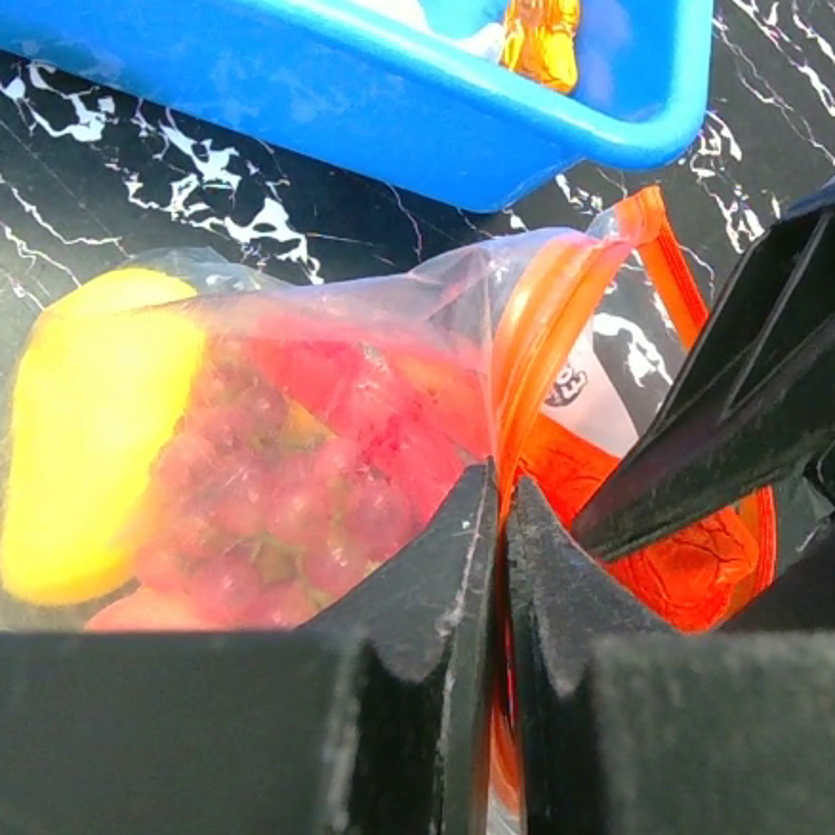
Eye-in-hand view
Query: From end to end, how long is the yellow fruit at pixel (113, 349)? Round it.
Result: 12 centimetres
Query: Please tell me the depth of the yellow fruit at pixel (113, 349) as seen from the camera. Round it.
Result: 27 centimetres
